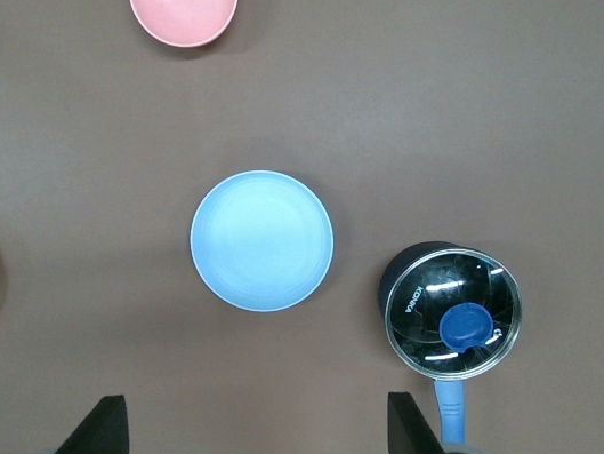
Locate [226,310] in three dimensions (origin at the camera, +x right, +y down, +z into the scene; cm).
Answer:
(-11.3, 12.5, 65.3)

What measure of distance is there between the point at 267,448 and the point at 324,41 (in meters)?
0.61

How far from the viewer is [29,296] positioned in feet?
2.12

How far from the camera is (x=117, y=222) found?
637 mm

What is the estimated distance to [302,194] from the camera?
627 millimetres

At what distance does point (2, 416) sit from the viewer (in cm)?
66.8

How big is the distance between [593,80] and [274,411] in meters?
0.65

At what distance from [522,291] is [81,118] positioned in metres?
0.68

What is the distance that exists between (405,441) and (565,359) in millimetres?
663

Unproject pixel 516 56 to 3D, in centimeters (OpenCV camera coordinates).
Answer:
(28.8, -22.8, 60.6)

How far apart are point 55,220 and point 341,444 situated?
1.807ft

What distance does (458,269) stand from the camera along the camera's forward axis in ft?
1.87

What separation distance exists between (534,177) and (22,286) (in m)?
0.76

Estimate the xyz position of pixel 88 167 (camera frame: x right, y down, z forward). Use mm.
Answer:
(-308, -85, 626)

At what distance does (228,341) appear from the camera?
65.8 cm

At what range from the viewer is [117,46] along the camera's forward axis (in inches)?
23.86

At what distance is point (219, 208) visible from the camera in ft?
2.05

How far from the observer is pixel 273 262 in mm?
642
